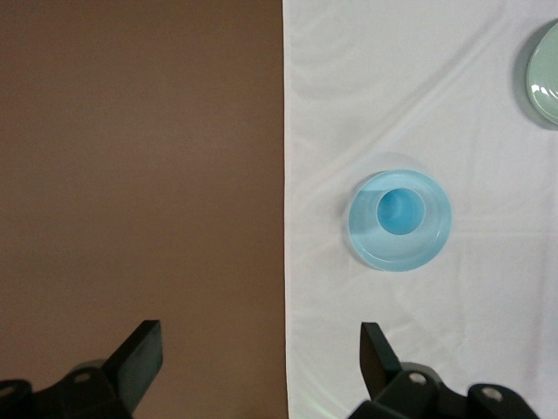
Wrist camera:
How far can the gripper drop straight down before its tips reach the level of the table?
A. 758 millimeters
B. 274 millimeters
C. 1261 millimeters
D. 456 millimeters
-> D.
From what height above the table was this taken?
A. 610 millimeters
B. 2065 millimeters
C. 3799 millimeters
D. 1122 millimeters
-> A.
